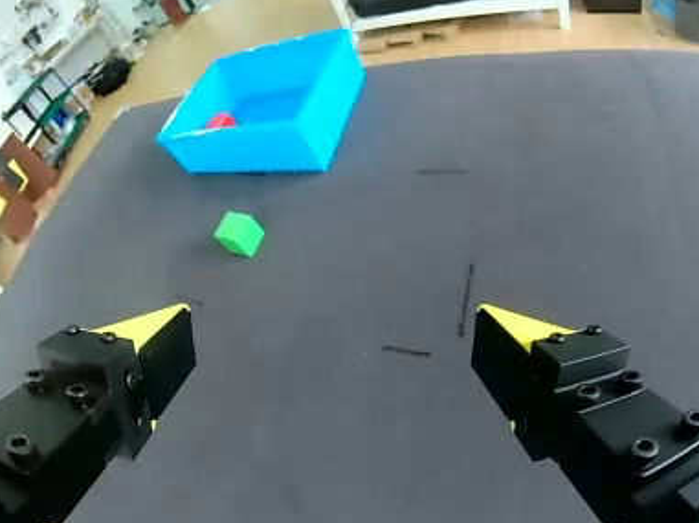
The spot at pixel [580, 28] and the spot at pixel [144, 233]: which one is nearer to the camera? The spot at pixel [144, 233] is closest.
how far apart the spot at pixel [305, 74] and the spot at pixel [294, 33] Approximately 210.9 cm.
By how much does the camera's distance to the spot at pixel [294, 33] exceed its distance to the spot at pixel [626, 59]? That's about 186.4 cm.
